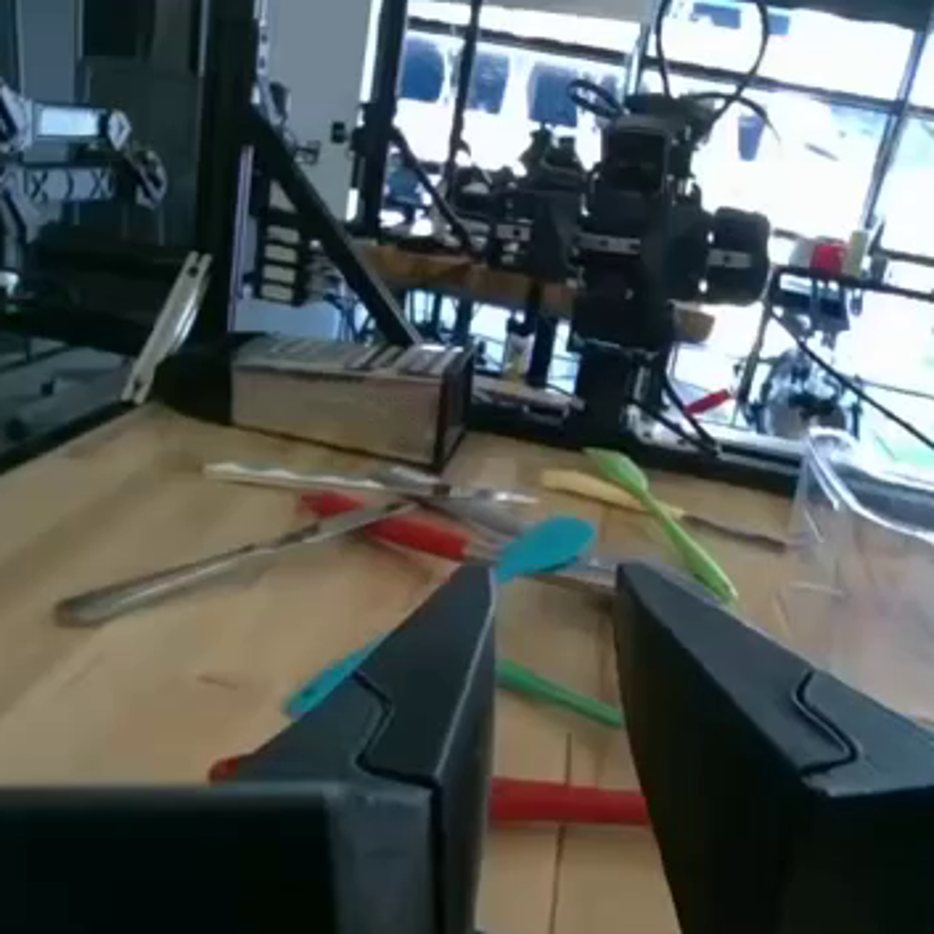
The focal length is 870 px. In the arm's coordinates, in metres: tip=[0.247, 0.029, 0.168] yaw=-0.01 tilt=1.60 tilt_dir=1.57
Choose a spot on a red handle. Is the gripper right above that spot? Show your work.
Red handle: at (419, 535)
Going straight down, the gripper lands: below the image
Error right in the image ≈ -0.031 m
Error up in the image ≈ 0.370 m
Image right, in the arm's axes = (cos(yaw), sin(yaw)) = (cos(-0.01), sin(-0.01)) = (1.000, -0.010)
Image up, in the arm's axes = (-sin(yaw), cos(yaw)) = (0.010, 1.000)
Move = error right * image right + error up * image up = -0.031 * (1.000, -0.010) + 0.370 * (0.010, 1.000) = (-0.027, 0.370) m
New position = tip + move = (0.247, 0.029) + (-0.027, 0.370) = (0.220, 0.399) m
Length of the move = sqrt((-0.027)^2 + 0.370^2) = 0.371 m
Lined up (within 0.02 m)? 0.371 >= 0.02, so no
